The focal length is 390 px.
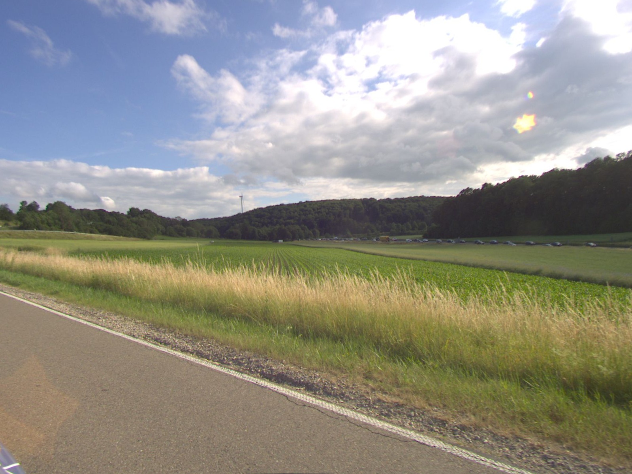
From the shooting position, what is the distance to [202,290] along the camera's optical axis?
904 cm

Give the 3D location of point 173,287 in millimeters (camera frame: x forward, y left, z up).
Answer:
(11582, 4292, -1468)

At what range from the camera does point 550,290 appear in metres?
27.8

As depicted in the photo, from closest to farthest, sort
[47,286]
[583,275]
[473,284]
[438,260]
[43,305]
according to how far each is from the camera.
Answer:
[43,305], [47,286], [473,284], [583,275], [438,260]

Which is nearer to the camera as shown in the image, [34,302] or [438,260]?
[34,302]

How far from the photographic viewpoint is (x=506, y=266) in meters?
48.6

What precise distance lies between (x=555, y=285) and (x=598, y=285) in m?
3.17

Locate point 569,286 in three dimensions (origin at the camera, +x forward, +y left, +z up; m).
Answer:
(30.33, -18.61, -3.53)

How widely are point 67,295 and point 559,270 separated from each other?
42.6 meters

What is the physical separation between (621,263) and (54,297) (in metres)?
95.2

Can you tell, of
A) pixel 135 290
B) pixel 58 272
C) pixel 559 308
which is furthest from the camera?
pixel 559 308

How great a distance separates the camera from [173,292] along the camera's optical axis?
985 cm

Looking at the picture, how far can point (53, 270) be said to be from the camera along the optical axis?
1530 cm

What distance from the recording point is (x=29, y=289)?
12140mm

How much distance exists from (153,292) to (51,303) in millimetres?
2529

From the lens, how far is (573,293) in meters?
26.0

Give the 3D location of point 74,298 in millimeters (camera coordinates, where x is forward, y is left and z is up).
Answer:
(9965, 6354, -1552)

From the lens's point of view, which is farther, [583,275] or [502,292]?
[583,275]

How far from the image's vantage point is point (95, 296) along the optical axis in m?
10.5

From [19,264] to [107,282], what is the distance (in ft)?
36.3

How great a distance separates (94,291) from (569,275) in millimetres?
39671

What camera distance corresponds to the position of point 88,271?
12889 mm

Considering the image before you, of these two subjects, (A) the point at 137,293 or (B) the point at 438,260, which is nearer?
(A) the point at 137,293
